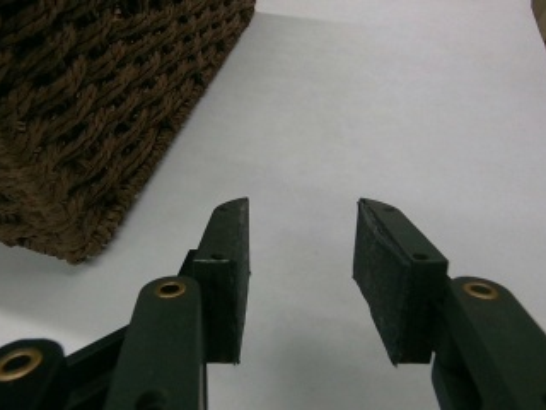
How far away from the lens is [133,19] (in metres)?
0.146

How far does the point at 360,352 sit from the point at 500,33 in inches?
10.88

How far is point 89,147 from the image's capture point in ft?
0.448

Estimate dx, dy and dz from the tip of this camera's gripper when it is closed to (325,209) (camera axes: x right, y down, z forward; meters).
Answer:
(0.015, -0.004, 0.058)

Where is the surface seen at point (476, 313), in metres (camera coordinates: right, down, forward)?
(0.034, 0.018, 0.061)

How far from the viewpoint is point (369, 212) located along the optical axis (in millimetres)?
93

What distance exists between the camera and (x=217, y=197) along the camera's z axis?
0.175 m

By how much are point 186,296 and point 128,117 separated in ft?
0.379

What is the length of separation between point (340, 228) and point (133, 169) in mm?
96

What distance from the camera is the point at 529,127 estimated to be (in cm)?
20.8

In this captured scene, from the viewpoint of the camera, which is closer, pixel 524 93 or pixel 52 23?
pixel 52 23

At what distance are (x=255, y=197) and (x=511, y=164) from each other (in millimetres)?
132

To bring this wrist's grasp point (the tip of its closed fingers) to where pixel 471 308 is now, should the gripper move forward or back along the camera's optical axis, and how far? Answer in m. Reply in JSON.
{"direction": "back", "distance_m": 0.050}

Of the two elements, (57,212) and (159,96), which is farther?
(159,96)

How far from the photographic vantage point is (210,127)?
20.9cm

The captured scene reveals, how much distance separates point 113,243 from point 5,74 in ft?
0.261

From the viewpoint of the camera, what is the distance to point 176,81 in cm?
19.2

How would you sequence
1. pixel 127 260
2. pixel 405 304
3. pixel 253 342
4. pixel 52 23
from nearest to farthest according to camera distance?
1. pixel 405 304
2. pixel 52 23
3. pixel 253 342
4. pixel 127 260

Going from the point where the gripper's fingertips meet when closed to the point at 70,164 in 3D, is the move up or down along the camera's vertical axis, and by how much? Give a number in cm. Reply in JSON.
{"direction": "up", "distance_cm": 2.1}

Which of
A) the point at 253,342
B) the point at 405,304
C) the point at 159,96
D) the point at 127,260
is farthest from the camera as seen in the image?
the point at 159,96

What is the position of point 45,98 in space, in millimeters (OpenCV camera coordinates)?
(-68, -32, 110)

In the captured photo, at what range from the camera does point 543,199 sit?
0.569 feet

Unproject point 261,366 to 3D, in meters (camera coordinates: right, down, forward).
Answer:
(-0.004, 0.055, 0.126)

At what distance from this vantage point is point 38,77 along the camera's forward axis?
4.25 inches

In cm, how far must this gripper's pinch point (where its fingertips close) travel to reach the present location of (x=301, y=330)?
4.4

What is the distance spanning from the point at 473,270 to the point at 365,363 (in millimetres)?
61
